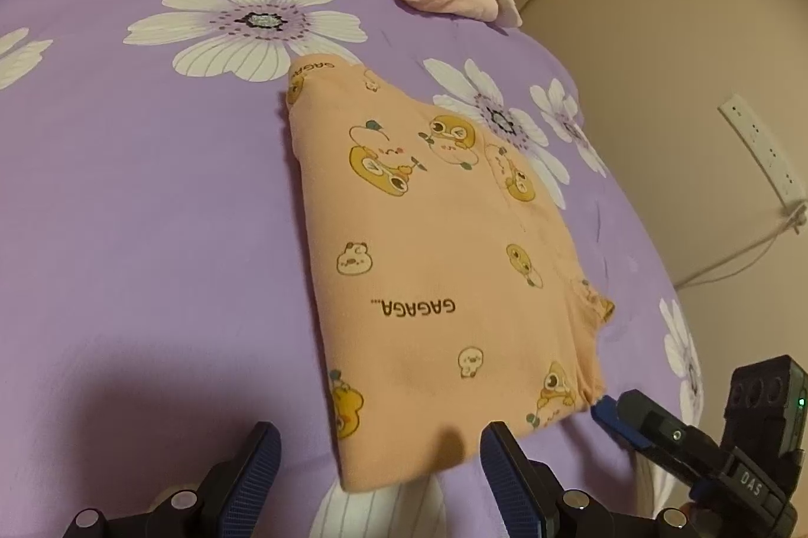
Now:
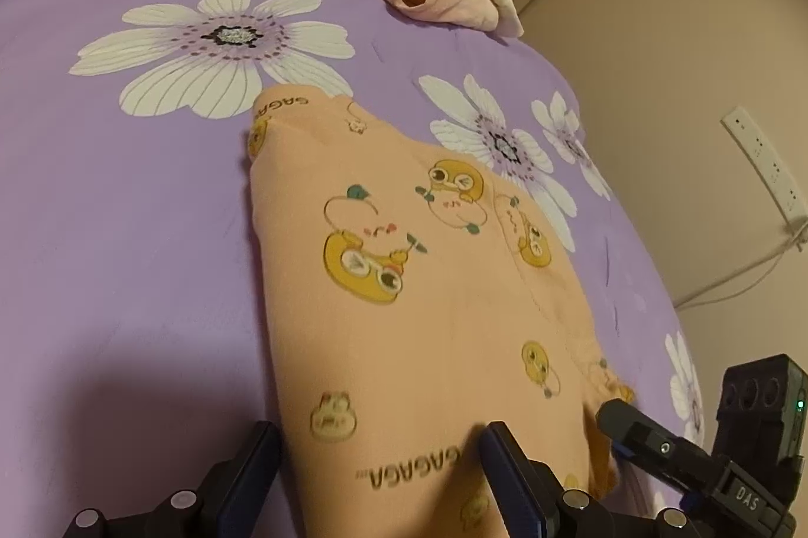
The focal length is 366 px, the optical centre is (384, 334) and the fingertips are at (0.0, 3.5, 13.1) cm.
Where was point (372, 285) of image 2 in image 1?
[385, 182]
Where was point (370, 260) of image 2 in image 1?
[383, 168]
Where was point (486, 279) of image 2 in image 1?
[476, 199]
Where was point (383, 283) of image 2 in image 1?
[393, 183]
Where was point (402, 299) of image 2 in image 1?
[407, 197]
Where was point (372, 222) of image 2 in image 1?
[384, 145]
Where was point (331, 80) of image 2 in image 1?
[348, 59]
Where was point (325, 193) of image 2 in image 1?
[349, 122]
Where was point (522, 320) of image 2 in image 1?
[507, 230]
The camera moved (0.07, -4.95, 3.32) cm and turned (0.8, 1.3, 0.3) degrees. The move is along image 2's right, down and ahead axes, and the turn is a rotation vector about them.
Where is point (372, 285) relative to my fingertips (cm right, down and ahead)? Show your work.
In image 1: (385, 182)
Lens distortion: too large to triangulate
Depth ≈ 12.3 cm
Right of the camera = (x - centre x) × depth / focal length = (372 - 384) × 12.3 / 366 = -0.4 cm
Down from the camera = (y - centre y) × depth / focal length = (285 - 334) × 12.3 / 366 = -1.6 cm
From the fingertips = (right, down, depth) - fingertips = (-0.4, -1.6, 12.3) - (0.0, 3.5, 13.1) = (-0.4, -5.1, -0.8) cm
Between the fingers? no
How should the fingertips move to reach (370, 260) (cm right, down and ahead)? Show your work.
In image 1: (383, 168)
Lens distortion: too large to triangulate
Depth ≈ 12.7 cm
Right of the camera = (x - centre x) × depth / focal length = (370 - 384) × 12.7 / 366 = -0.5 cm
Down from the camera = (y - centre y) × depth / focal length = (260 - 334) × 12.7 / 366 = -2.6 cm
From the fingertips = (right, down, depth) - fingertips = (-0.5, -2.6, 12.7) - (0.0, 3.5, 13.1) = (-0.5, -6.1, -0.4) cm
Between the fingers? no
